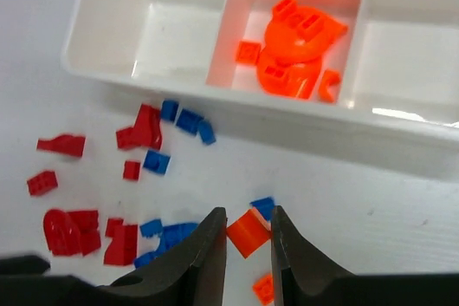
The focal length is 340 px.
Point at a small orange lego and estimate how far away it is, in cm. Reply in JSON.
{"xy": [248, 49], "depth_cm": 24.6}
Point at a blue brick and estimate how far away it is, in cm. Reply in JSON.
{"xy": [157, 162], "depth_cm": 26.4}
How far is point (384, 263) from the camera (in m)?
0.21
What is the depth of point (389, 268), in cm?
21.4
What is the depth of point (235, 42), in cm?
24.3
